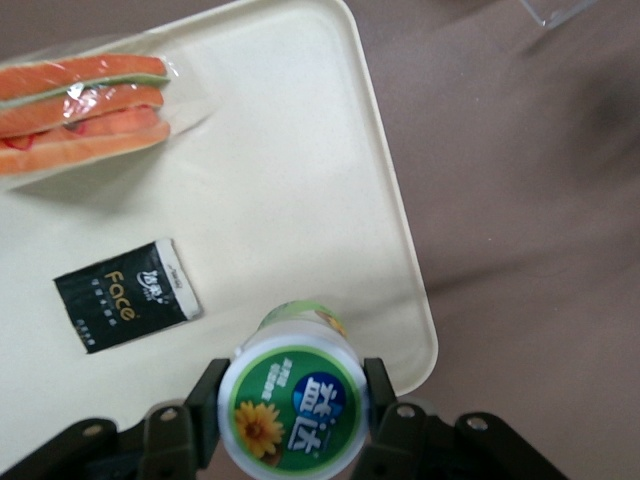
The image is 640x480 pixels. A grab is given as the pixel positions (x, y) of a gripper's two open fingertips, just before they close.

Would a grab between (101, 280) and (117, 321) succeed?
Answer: No

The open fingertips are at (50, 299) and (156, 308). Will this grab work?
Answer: No

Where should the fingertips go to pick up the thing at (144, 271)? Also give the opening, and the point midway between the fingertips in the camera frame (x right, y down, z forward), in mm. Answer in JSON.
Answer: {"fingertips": [[113, 239], [158, 342]], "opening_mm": 76, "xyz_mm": [-128, 35, 260]}

